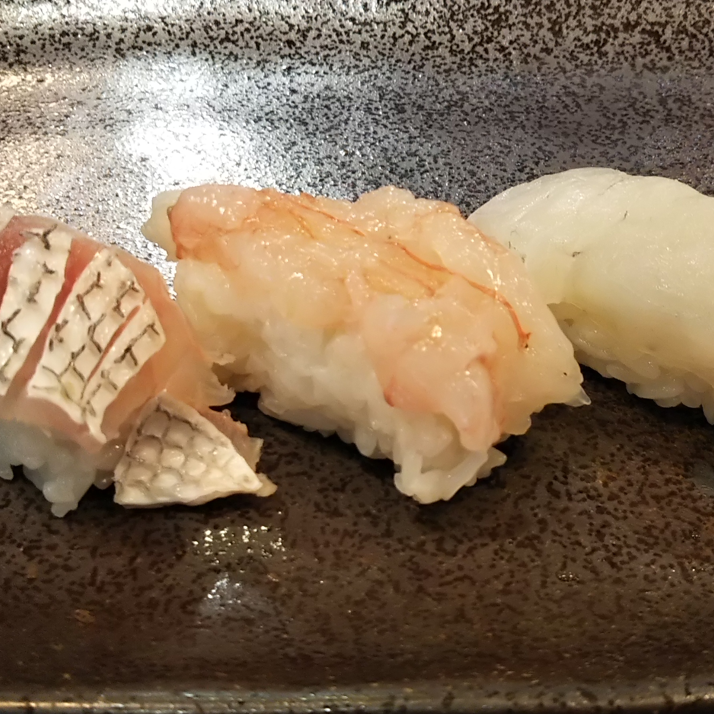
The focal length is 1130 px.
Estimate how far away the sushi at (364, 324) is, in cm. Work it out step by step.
Endpoints: (153, 200), (585, 402)
Actual size ≈ 7.0 cm
Size in the image = √((585 - 153)² + (402 - 200)²) = 477 px
Distance = focal length × actual size / size in the image = 1130 × 7.0 / 477 = 16.6 cm
